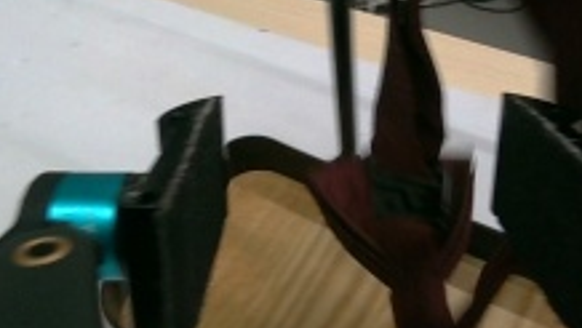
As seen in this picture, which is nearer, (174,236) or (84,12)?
(174,236)

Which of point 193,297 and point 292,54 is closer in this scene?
point 193,297

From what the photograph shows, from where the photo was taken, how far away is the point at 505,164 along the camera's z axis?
109 millimetres

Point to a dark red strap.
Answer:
(417,201)

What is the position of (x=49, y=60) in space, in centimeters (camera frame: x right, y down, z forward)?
(-14.9, -6.4, 35.5)

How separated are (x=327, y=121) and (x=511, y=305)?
0.418 ft

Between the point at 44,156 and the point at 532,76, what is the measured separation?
0.890 feet

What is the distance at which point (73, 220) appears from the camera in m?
0.08

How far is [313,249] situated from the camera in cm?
23.8

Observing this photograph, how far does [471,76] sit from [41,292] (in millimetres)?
307

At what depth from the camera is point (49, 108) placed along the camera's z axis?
326 millimetres

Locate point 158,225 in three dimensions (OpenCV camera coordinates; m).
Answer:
(-0.016, 0.007, 0.071)

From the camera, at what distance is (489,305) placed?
0.21 m

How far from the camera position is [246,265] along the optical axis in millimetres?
235

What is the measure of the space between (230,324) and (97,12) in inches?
10.17

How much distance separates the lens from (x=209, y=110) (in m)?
0.10

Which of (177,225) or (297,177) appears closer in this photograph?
(177,225)

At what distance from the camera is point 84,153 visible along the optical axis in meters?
0.30
